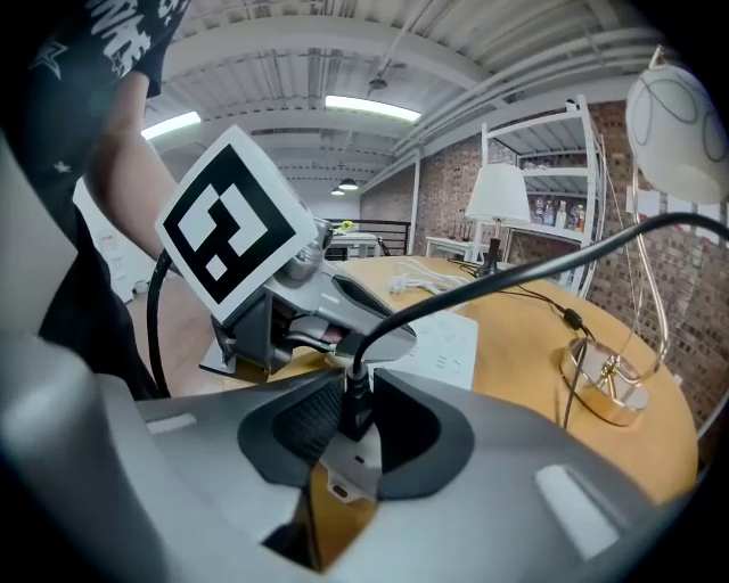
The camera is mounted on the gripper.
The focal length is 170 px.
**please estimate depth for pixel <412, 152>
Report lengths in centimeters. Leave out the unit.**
271.6

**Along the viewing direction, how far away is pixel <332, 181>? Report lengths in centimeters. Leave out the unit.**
464.9

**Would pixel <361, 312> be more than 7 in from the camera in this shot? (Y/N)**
N

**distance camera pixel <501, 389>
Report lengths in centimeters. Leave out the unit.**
12.5

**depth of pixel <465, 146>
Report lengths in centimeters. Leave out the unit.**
175.7

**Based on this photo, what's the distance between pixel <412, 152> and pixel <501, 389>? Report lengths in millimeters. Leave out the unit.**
3815

